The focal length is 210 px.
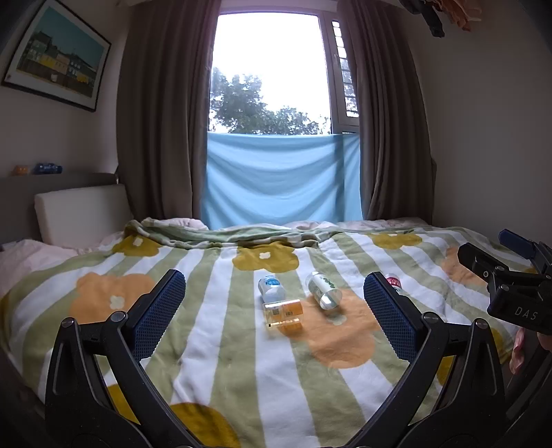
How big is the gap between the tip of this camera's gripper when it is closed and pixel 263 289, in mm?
439

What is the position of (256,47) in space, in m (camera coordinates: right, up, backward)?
(-0.124, 1.104, -1.085)

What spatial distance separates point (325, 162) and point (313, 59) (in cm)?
74.5

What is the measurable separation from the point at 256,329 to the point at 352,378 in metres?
0.24

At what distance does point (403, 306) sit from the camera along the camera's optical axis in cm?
7.7

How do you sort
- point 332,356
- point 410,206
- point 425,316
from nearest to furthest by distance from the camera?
point 425,316 < point 332,356 < point 410,206

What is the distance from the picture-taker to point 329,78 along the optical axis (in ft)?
3.83

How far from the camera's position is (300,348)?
367mm

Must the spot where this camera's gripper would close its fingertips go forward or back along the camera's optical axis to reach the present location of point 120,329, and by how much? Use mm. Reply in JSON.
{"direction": "back", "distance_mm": 72}

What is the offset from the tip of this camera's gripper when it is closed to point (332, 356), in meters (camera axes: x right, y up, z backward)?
(0.111, -0.237, -0.203)

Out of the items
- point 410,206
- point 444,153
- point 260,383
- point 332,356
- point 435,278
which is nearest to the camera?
point 260,383

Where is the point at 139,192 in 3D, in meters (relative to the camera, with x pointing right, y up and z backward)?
(-0.741, 0.122, -0.994)

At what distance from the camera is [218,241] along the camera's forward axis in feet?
2.94

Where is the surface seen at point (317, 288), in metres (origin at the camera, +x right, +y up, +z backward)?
(0.111, -0.191, -0.519)

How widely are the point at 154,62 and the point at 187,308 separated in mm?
1238

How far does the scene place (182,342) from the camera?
1.215 ft

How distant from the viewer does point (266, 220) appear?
125.7 cm

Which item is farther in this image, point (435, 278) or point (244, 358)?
point (435, 278)

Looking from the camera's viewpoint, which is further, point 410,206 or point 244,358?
point 410,206

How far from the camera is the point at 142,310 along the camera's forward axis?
7.3cm

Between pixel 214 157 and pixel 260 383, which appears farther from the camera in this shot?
pixel 214 157

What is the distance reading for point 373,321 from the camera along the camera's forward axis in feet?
1.34

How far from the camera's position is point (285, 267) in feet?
2.37

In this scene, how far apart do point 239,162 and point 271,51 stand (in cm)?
80.1

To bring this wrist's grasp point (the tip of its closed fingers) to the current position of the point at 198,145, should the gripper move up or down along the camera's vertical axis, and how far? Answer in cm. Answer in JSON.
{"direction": "up", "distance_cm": 39.8}

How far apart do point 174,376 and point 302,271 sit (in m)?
0.51

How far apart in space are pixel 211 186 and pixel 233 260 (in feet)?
1.86
